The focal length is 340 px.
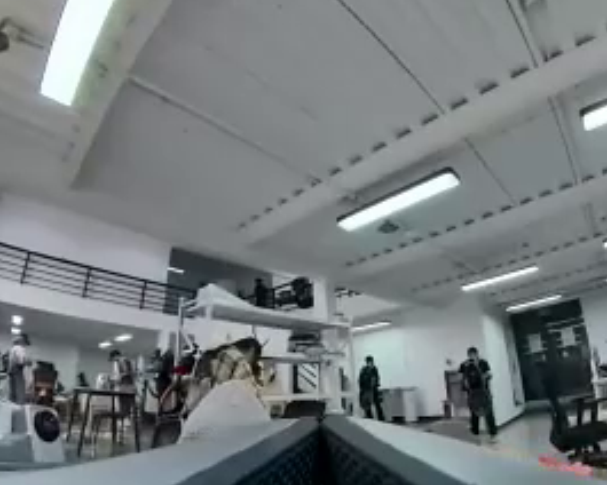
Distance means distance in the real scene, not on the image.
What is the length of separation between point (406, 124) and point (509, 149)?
3.606ft

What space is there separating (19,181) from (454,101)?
3985 mm

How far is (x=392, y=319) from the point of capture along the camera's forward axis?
5.408 metres

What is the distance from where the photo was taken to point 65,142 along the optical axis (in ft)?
8.696

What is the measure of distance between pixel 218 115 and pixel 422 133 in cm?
158.2

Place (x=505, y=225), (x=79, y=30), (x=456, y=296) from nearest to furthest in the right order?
(x=79, y=30)
(x=505, y=225)
(x=456, y=296)

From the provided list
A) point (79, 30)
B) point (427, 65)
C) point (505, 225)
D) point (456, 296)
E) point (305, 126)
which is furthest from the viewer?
point (456, 296)

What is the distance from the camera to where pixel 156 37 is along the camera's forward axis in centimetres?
186.4

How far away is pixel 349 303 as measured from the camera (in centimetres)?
537.4

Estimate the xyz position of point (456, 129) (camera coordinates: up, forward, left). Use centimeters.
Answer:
(85.1, 236.4, -113.4)

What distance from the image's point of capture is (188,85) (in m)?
2.227

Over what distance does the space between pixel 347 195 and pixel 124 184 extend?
7.265 ft

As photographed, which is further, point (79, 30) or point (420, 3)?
point (420, 3)

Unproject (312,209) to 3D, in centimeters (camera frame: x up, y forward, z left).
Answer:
(33.3, 344.1, -9.0)

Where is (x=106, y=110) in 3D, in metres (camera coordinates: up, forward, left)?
(0.882, 2.086, 1.326)

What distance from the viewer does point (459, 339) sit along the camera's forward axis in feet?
15.427

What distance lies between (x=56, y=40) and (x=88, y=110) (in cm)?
86.0

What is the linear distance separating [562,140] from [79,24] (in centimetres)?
369.3

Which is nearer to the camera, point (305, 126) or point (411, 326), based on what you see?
point (305, 126)

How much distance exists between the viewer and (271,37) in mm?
1908

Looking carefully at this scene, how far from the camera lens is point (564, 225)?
4181mm

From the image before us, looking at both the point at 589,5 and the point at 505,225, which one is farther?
the point at 505,225

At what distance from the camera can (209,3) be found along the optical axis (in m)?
1.685
